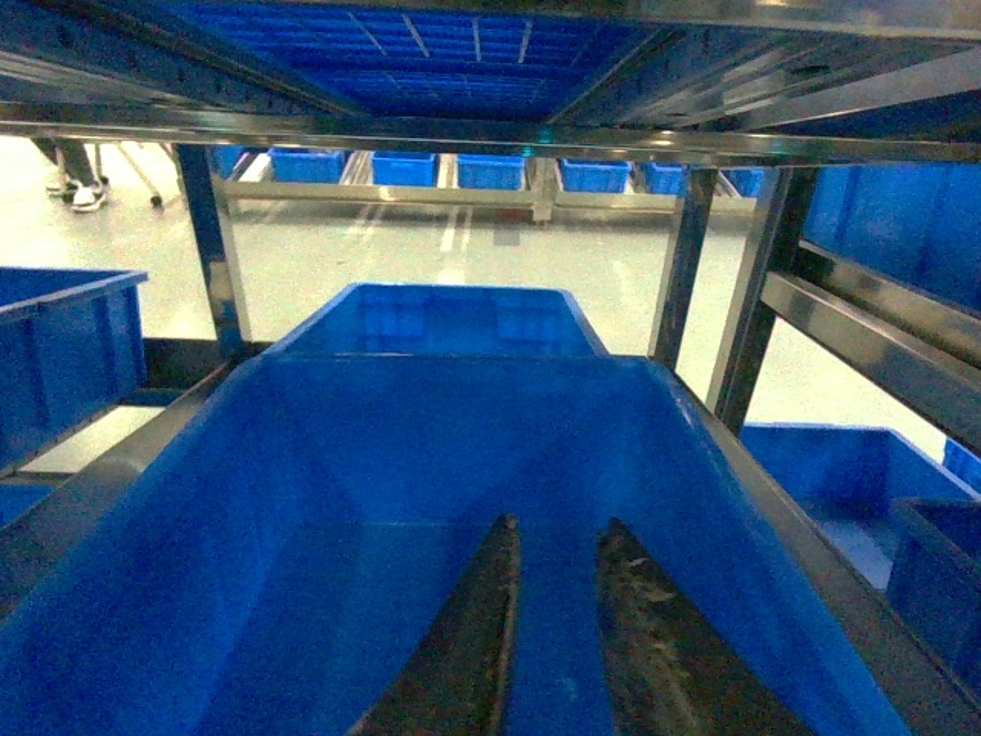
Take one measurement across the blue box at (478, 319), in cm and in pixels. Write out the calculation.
Physical size ≈ 34.0 cm
Opposite edges: (309, 318), (588, 320)
Apparent size = √((588 − 309)² + (320 − 318)²) = 279 px
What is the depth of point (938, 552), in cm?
60.4
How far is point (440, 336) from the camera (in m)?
0.950
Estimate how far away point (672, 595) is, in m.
0.077
